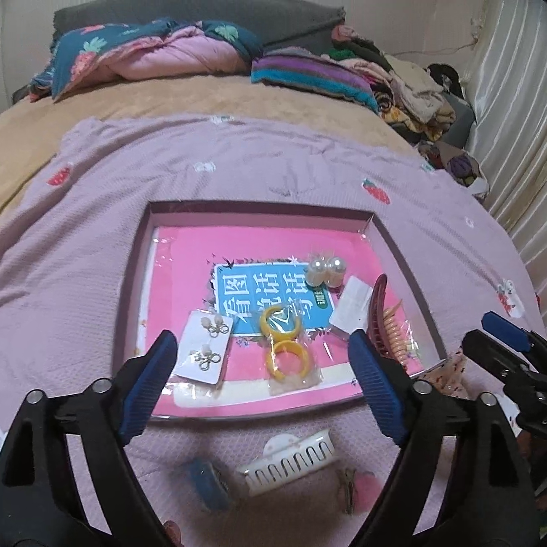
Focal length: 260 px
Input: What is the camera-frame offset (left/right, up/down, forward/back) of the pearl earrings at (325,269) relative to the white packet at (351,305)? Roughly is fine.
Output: left by 3 cm, up by 4 cm and forward by 1 cm
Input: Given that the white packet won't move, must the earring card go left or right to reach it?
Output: right
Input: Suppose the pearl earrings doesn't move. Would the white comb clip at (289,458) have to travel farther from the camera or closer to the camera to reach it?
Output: farther
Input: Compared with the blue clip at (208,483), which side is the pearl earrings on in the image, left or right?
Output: right
